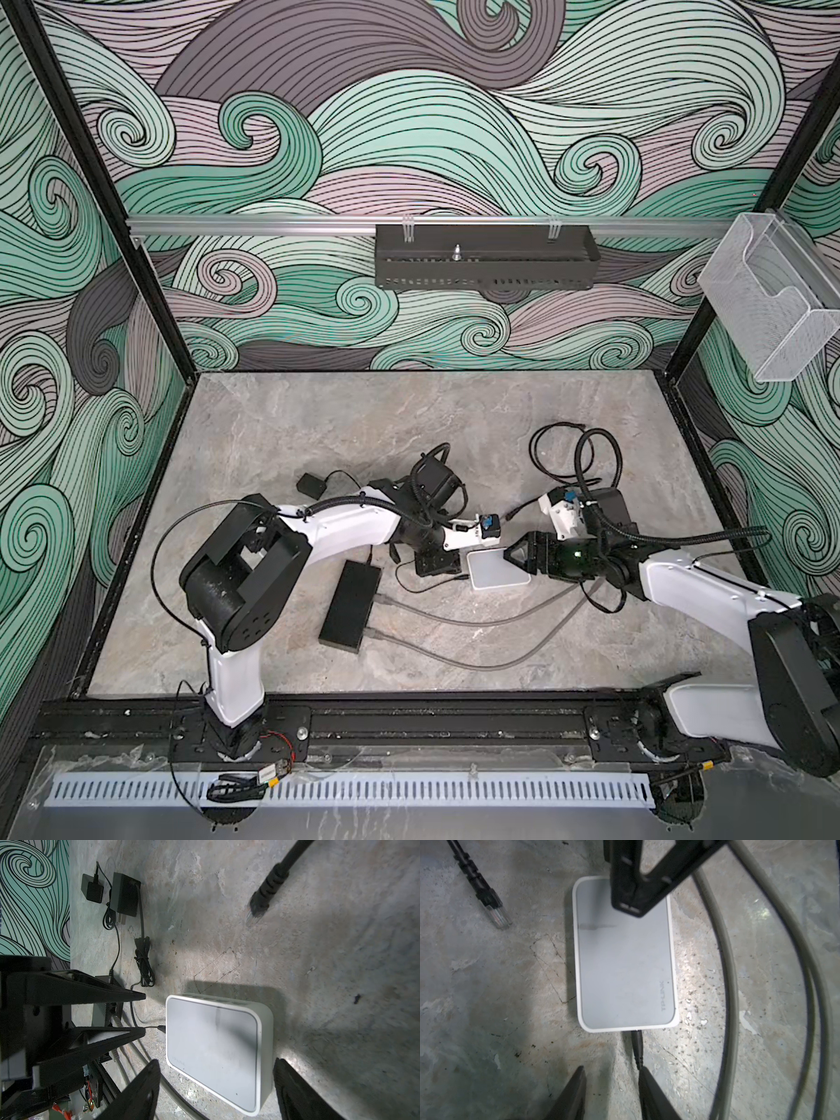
what's the in-plane offset to the white switch @ x=624, y=960 from the tool tip's line
Answer in millimetres.
Answer:
Right by 10 millimeters, then up by 51 millimeters
what's the forward distance to the plug @ x=497, y=912 from the fingertips along the gripper's pointing direction
Answer in millimetres.
Answer:
78 millimeters
which way to nudge the arm for the plug @ x=497, y=912, left or right
Answer:
Left
